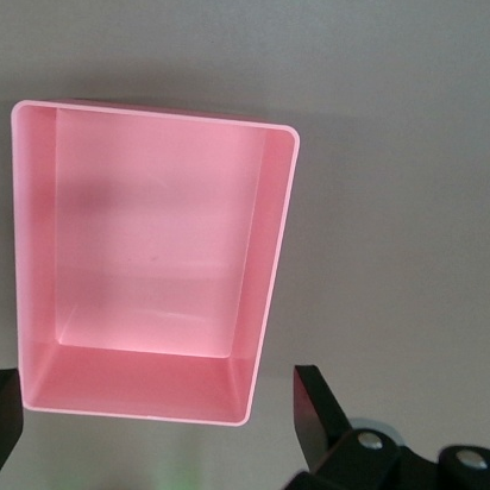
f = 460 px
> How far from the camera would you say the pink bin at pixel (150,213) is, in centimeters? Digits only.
51.5
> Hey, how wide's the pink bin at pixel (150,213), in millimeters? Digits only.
245
